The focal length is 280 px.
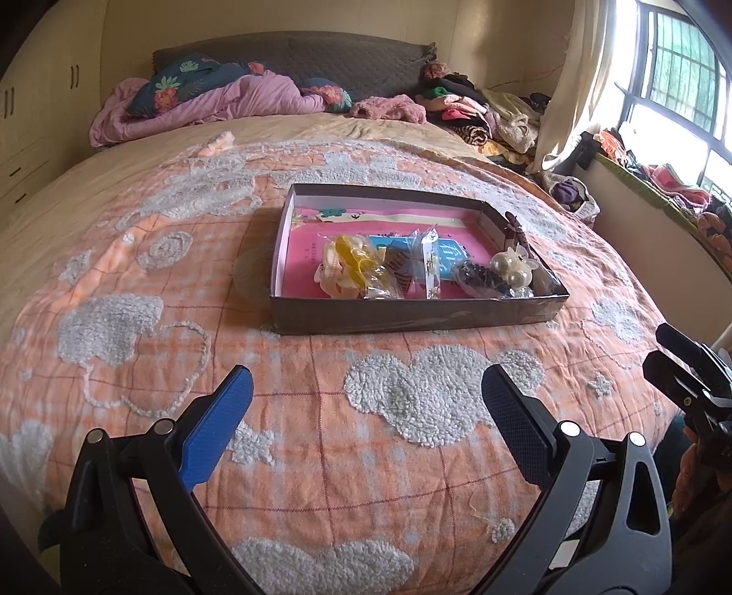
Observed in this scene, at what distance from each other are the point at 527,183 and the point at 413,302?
70.5 centimetres

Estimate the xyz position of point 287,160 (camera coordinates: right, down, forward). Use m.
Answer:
(-0.172, -0.288, 0.554)

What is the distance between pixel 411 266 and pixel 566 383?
195 millimetres

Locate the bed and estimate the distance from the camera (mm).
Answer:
[137,284], 233 mm

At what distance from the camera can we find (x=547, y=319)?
10.65 inches

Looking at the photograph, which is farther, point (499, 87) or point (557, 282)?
point (499, 87)

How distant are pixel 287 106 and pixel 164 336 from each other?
141.4cm

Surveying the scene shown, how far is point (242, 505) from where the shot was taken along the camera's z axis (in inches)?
4.75

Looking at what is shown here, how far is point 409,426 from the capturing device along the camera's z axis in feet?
0.582

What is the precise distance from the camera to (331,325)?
0.715 feet

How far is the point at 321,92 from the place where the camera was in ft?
4.027

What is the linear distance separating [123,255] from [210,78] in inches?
52.49

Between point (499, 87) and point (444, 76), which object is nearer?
point (444, 76)

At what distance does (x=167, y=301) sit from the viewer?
214mm

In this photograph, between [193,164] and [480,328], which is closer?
[480,328]

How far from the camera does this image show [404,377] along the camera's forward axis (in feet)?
0.679

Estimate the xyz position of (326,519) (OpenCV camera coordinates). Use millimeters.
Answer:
(-23, 133, 125)

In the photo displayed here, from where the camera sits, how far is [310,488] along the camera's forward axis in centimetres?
13.8
